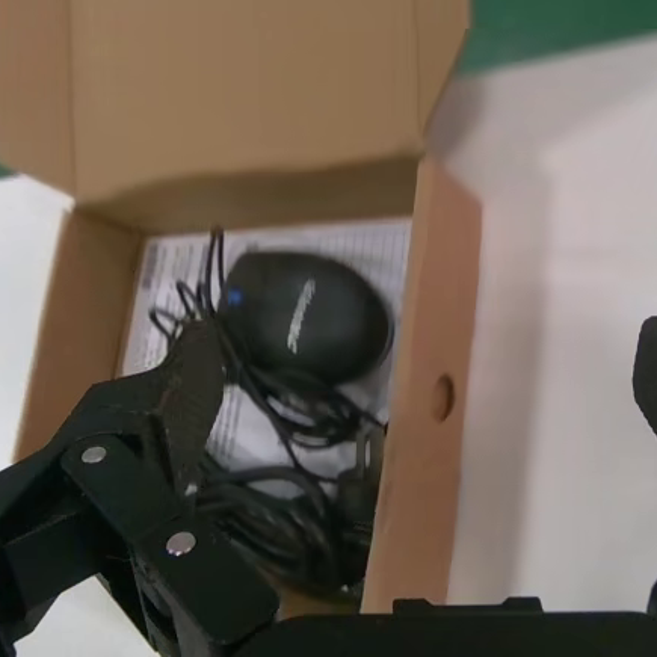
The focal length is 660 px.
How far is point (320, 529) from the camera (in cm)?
24.5
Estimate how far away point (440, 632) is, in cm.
6.7
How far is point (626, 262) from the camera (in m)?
0.240
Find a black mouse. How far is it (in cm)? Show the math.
Position in the image: (305, 316)
Opposite edges: (293, 371), (321, 256)
Apparent size = sqrt((321 - 293)^2 + (371 - 256)^2) = 118 px
Physical size ≈ 5.0 cm
Depth = focal length * physical size / apparent size = 660 * 5.0 / 118 = 28.0 cm
